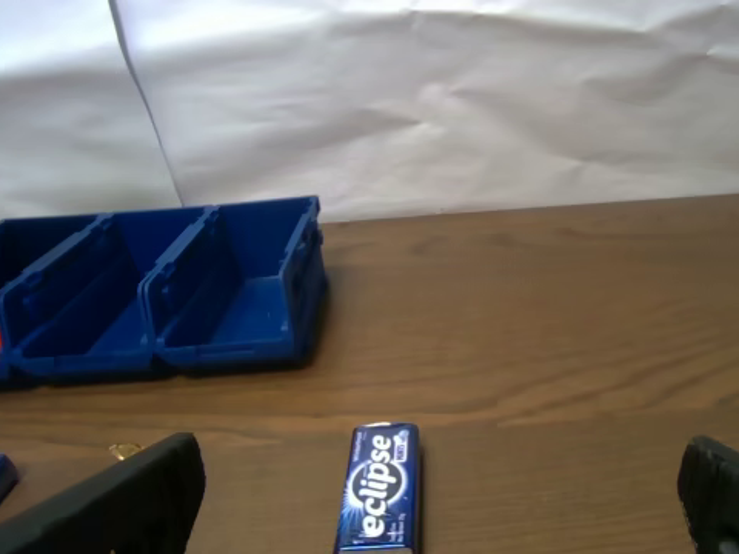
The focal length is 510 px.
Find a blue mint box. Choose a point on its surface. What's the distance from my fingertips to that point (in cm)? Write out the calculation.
Where the fingertips would meet: pixel (446, 436), depth ≈ 9.9 cm
Blue mint box: pixel (381, 491), depth ≈ 25.8 cm
Forward = object depth - fingertip depth = 25.8 - 9.9 = 15.9 cm
Right of the fingertips ≈ -3.3 cm
Down from the fingertips ≈ 7.7 cm
Straight-line distance = √(forward² + right² + down²) = √(15.9² + (-3.3)² + 7.7²) = 18.0 cm
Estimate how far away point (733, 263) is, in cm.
48.5
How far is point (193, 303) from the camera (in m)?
0.392
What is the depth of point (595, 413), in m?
0.327
